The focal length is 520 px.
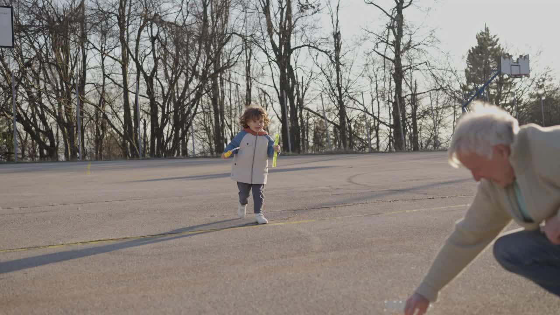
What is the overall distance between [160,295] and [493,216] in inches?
81.1

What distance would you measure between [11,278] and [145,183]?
7.32 meters

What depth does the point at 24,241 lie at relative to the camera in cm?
503

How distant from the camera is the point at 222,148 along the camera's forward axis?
108 feet

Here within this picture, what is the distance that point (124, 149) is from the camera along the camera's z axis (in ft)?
99.9

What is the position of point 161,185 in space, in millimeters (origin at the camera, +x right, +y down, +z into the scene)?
(-2350, 560, 10320)

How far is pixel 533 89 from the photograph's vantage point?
146ft

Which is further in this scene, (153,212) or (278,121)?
(278,121)

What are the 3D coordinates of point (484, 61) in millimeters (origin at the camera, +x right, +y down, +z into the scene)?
(17883, -8435, 45438)

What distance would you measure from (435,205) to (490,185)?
196 inches

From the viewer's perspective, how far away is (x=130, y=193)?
353 inches

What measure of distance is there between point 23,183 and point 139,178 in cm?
247

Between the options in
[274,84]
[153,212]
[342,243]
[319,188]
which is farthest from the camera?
[274,84]

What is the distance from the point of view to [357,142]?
3566 centimetres

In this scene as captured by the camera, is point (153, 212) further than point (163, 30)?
No

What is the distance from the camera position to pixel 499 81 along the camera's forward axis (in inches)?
1663

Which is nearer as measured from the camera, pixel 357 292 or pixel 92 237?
pixel 357 292

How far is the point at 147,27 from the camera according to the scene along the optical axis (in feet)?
93.8

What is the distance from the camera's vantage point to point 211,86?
29.6 meters

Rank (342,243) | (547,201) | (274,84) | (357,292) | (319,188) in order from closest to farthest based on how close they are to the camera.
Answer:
(547,201), (357,292), (342,243), (319,188), (274,84)

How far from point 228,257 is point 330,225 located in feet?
5.33

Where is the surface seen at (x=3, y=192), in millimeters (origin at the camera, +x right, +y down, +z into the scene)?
(-5038, 634, 9477)

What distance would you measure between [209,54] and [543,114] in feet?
91.7
